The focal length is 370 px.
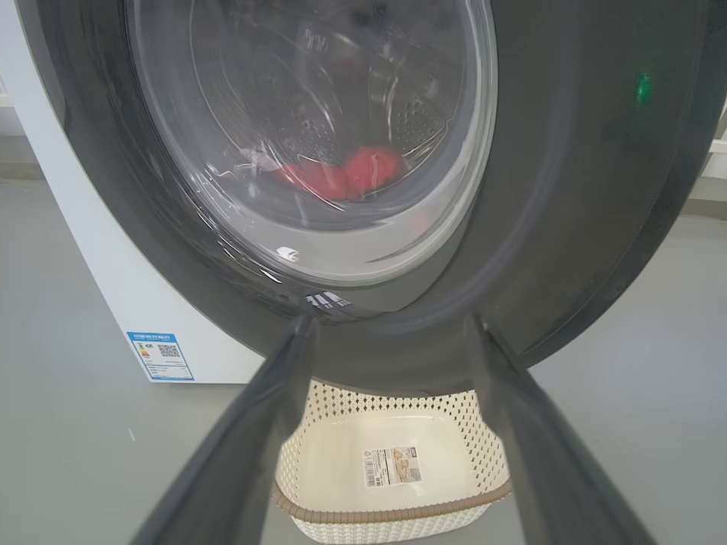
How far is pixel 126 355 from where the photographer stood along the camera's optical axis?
688mm

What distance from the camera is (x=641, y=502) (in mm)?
467

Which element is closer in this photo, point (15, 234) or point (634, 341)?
point (634, 341)

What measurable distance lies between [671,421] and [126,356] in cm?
98.0

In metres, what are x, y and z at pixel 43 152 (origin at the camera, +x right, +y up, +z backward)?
(-0.325, 0.122, -0.392)

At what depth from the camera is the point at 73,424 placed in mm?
580

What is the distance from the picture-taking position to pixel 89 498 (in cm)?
49.2

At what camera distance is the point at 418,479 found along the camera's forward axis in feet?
1.655

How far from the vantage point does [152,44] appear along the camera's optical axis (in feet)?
1.132

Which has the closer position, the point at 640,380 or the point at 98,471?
the point at 98,471

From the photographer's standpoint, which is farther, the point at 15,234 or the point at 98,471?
the point at 15,234

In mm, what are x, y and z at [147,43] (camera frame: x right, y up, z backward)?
(-190, 202, -341)

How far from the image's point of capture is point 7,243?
0.978 metres

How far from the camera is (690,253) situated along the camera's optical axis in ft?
3.425

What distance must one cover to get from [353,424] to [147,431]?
316 mm

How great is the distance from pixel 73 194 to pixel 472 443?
59.0 cm

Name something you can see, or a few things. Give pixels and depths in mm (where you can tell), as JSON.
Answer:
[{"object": "door", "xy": [588, 188]}, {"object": "basket", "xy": [391, 515], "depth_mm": 339}]

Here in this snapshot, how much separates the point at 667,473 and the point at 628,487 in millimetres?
86
